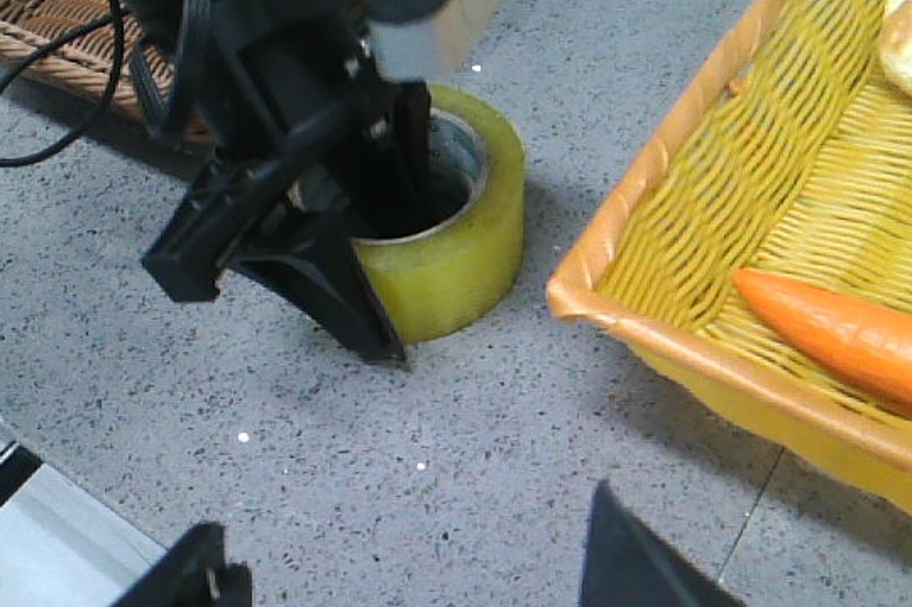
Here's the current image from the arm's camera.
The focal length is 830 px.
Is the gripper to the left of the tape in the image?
Yes.
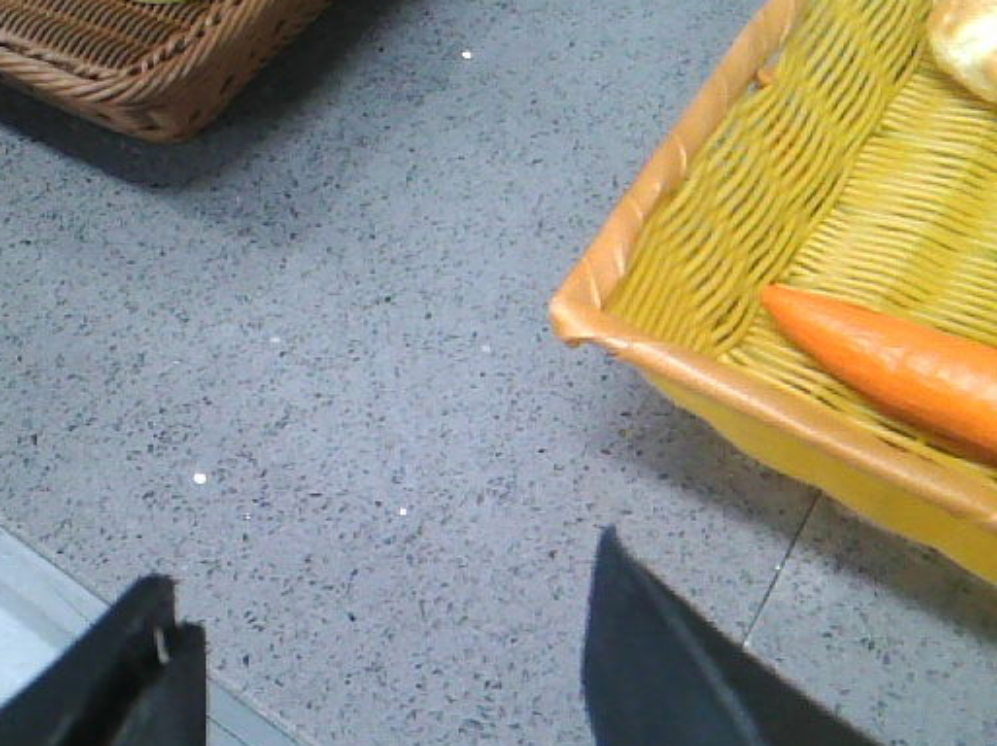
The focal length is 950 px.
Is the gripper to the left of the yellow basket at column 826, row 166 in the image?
Yes.
